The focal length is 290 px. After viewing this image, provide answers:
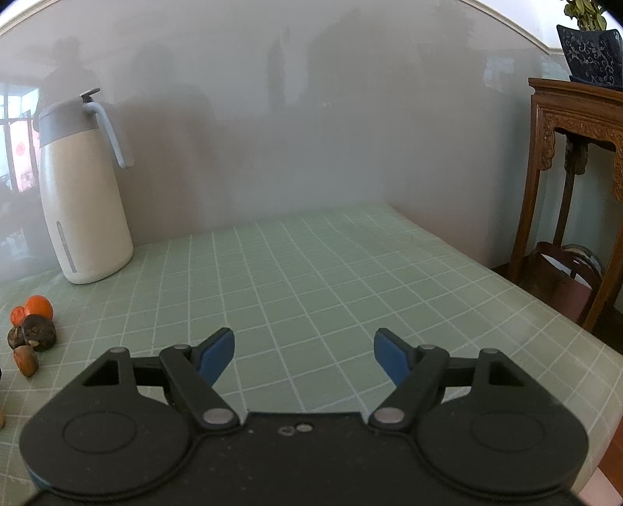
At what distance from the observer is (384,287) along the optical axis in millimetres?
293

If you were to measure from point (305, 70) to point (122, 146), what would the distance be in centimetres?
32.0

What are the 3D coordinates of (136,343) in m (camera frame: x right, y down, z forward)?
(-0.157, 0.074, 0.233)

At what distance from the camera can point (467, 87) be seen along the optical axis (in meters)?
0.508

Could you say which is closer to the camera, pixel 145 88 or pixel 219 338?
pixel 219 338

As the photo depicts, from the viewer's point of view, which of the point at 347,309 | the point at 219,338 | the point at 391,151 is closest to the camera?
the point at 219,338

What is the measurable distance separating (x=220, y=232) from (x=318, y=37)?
0.386 metres

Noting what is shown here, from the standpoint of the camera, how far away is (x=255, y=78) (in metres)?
0.402

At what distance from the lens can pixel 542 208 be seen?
76.5 centimetres

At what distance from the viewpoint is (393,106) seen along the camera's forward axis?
0.488m

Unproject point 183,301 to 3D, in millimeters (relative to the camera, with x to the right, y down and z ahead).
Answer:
(-129, 39, 293)

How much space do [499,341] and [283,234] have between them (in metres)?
0.325

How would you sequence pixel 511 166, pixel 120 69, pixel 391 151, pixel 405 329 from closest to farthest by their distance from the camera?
pixel 405 329
pixel 120 69
pixel 391 151
pixel 511 166

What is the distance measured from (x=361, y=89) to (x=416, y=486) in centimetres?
56.2

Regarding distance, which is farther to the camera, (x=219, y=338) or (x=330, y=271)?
(x=330, y=271)

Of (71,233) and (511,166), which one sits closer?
(71,233)

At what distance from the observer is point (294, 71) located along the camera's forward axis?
414 mm

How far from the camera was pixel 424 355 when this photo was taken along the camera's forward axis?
8.6 cm

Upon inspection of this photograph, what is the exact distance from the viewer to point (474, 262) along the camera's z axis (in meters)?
0.326

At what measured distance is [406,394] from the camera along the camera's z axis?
63 millimetres

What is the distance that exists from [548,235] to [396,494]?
3.865ft

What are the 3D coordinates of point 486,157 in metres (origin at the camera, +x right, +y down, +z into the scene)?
(0.470, -0.277, 0.603)

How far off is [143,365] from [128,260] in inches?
14.62
